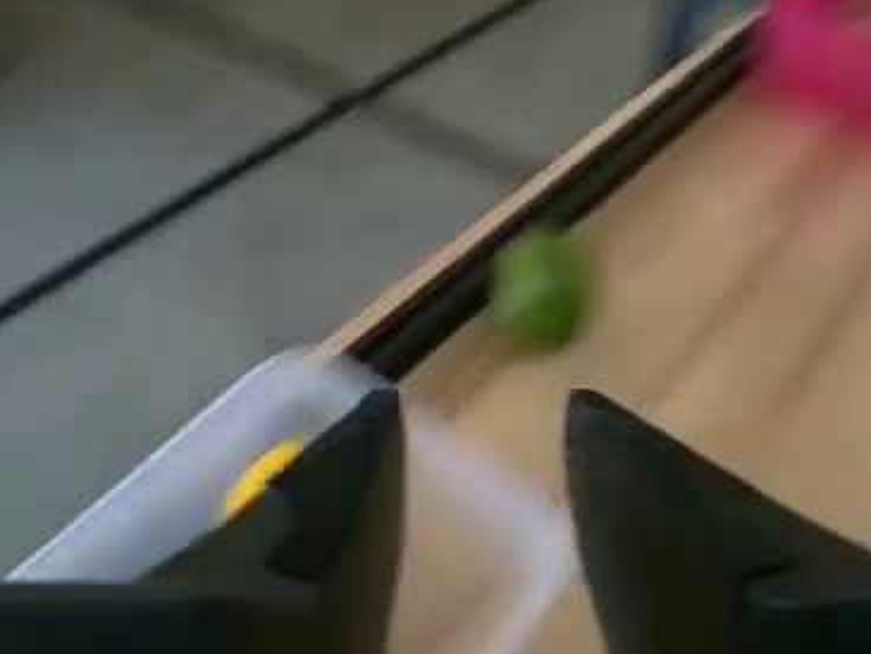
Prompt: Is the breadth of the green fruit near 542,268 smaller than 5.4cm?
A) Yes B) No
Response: A)

